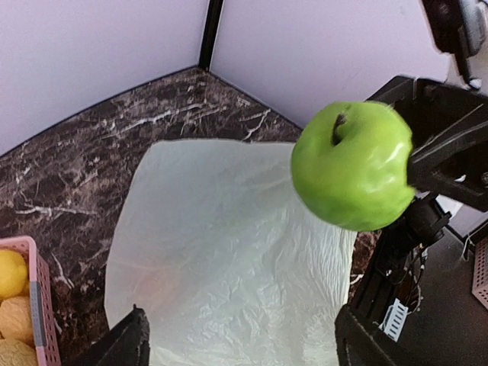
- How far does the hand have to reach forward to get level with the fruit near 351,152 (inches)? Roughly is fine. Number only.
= 2
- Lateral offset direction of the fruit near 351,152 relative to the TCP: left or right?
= right
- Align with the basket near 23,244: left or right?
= left
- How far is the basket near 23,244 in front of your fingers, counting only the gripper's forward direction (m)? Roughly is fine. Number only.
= 0.14
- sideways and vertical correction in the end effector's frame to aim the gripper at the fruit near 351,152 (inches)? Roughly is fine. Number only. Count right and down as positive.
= [2, -2]
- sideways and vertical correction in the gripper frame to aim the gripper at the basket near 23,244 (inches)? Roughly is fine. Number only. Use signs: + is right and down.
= [-11, 4]
